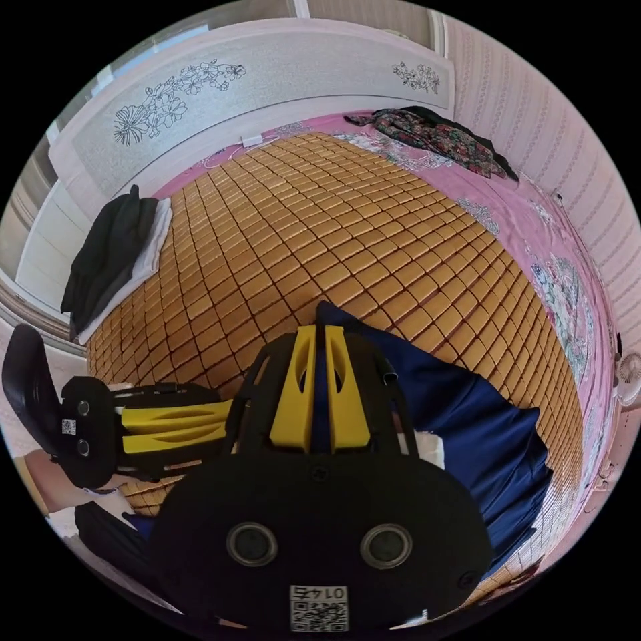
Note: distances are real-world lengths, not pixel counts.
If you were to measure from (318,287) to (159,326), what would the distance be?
19.8 centimetres

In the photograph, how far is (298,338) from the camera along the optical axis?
0.102m

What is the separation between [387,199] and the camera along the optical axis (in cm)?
22.1

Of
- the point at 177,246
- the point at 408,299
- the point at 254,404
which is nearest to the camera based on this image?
the point at 254,404

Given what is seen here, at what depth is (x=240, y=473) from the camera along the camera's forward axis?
4.2 cm

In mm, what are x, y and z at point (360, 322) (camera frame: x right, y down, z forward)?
(33, -4, 160)

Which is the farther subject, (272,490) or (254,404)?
(254,404)

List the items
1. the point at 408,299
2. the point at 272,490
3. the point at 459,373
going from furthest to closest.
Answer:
the point at 408,299 → the point at 459,373 → the point at 272,490

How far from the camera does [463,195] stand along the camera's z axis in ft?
0.760

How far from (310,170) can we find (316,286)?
0.243 m

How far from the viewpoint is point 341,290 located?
176mm

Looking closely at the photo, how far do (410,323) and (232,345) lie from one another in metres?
0.169

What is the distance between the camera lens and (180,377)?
15.6 centimetres

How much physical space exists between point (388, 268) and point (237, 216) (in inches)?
8.66

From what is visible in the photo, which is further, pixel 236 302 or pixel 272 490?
pixel 236 302

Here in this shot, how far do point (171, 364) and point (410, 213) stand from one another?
34.8 centimetres

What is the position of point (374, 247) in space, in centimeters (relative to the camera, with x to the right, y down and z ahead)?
(5.8, -8.8, 19.1)

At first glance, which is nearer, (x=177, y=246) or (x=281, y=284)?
(x=281, y=284)

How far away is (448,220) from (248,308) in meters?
0.290

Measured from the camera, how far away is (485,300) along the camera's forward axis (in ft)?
0.540

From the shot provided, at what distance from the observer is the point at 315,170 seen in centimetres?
25.5

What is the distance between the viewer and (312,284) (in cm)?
17.9

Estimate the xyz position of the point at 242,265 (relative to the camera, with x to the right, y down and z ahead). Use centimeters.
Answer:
(-9.1, -6.9, 19.4)
